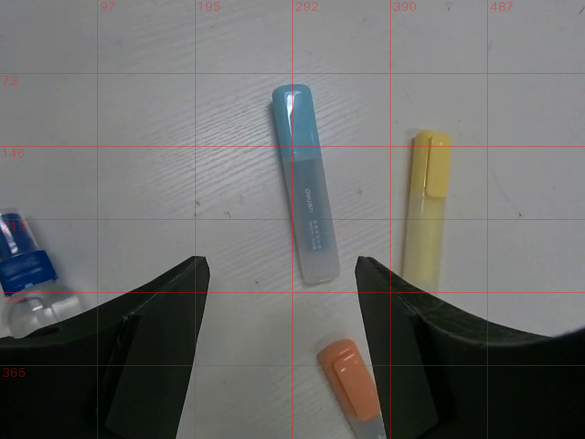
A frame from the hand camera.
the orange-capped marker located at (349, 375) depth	0.21 m
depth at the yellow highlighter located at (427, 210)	0.23 m
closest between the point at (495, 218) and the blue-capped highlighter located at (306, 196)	the blue-capped highlighter located at (306, 196)
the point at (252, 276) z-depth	0.22 m
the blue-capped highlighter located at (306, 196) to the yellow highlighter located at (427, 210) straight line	0.08 m
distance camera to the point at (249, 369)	0.21 m
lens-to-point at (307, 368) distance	0.22 m
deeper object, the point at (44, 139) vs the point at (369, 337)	the point at (44, 139)
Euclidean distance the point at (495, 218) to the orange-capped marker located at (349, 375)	0.15 m
